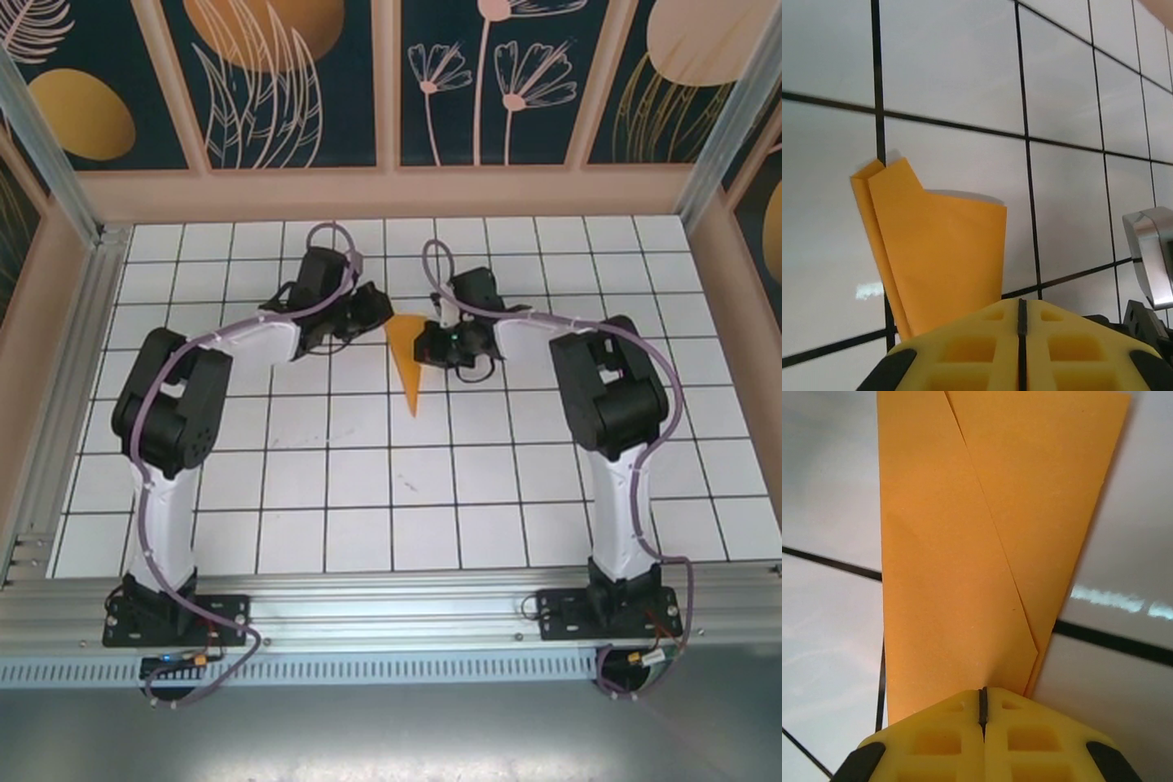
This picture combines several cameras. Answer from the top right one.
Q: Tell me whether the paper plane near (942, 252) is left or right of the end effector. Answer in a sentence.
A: Horizontally, the paper plane near (942, 252) is offset from the gripper to the left.
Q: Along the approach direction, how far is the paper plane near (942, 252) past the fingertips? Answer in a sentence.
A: The forward offset of the paper plane near (942, 252) from the gripper's fingertips along the gripper's axis is 0.066 metres.
